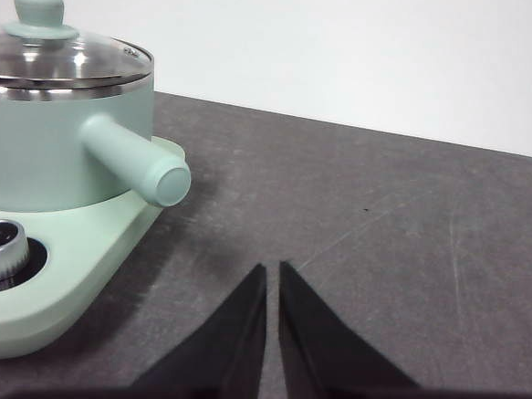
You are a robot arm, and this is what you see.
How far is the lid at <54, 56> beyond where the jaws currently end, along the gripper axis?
17.9 centimeters

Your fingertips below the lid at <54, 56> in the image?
yes

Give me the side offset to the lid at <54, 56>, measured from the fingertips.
left 14.3 centimeters

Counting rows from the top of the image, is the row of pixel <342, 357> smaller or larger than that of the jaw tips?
larger

